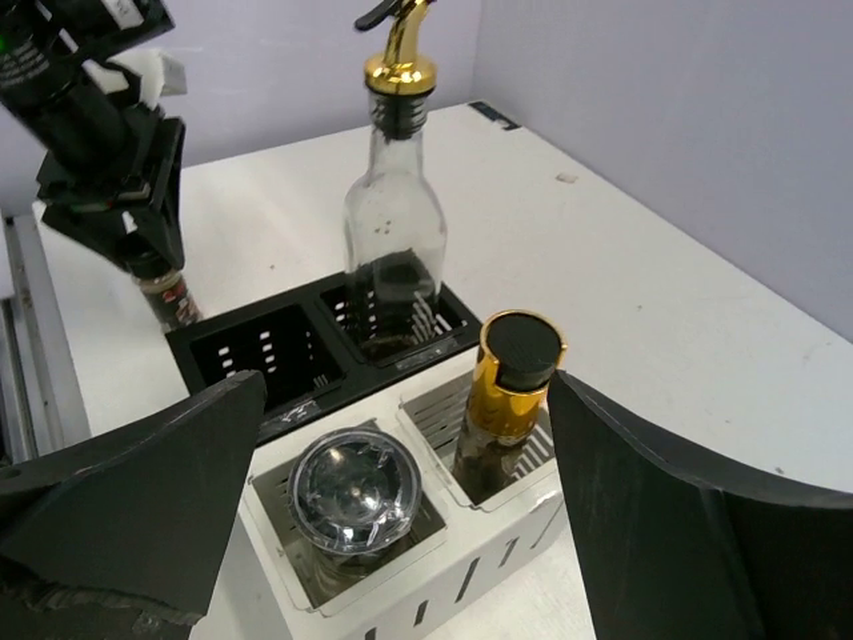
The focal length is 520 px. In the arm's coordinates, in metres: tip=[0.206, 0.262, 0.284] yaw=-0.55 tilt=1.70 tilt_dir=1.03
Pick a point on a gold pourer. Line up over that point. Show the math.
Gold pourer: at (397, 72)
Spot straight below the gripper: (392, 574)
Gap right in the image ≈ -0.011 m
Gap up in the image ≈ 0.156 m
Image right, in the arm's axes = (cos(yaw), sin(yaw)) = (cos(-0.55), sin(-0.55)) = (0.853, -0.523)
Image up, in the arm's axes = (-sin(yaw), cos(yaw)) = (0.523, 0.853)
Move = gap right × image right + gap up × image up = -0.011 × (0.853, -0.523) + 0.156 × (0.523, 0.853) = (0.072, 0.139) m
Target = tip + move = (0.206, 0.262) + (0.072, 0.139) = (0.278, 0.401) m
Distance to move = √(0.072² + 0.139²) = 0.157 m
Lined up before the move (within 0.02 m)? 0.157 ≥ 0.02, so no
